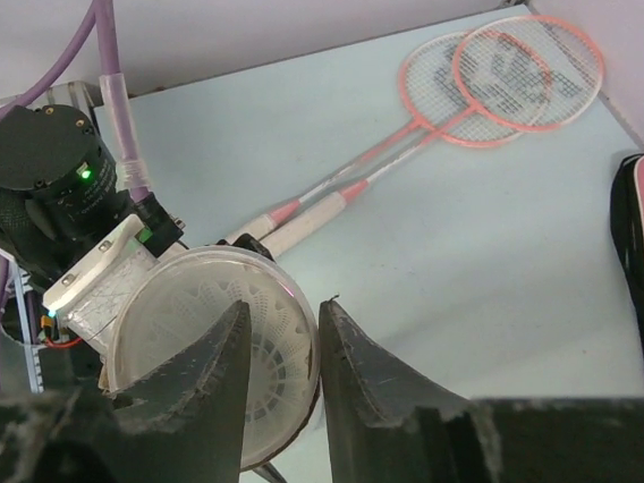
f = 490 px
1. Need the camera-distance difference: pixel (421, 24) minus pixel (468, 480). Use a full sentence.
Behind pixel (468, 480), at a greater camera distance, sits pixel (421, 24), by 80.6 centimeters.
2. Need the camera-distance difference: pixel (566, 208) minus pixel (272, 403). Use a full sentence.
Behind pixel (272, 403), at a greater camera distance, sits pixel (566, 208), by 51.6 centimeters.
3. Need the camera-distance difference: pixel (566, 218) minus pixel (482, 362). Use a full sentence.
Behind pixel (482, 362), at a greater camera distance, sits pixel (566, 218), by 9.9 centimeters.
